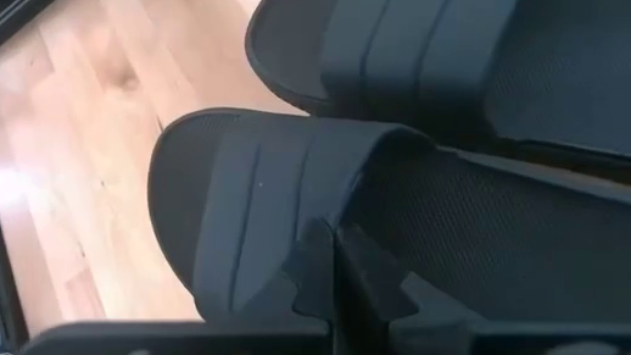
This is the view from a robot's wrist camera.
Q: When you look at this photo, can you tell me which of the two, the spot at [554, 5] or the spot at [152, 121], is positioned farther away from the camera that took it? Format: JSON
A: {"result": "spot at [152, 121]"}
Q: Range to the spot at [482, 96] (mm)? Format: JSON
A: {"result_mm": 129}
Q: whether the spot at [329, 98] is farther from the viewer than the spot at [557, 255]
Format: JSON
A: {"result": true}
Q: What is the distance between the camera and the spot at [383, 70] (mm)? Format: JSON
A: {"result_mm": 145}
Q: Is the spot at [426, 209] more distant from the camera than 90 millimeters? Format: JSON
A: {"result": true}
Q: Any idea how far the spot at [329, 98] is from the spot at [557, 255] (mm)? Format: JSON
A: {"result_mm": 102}
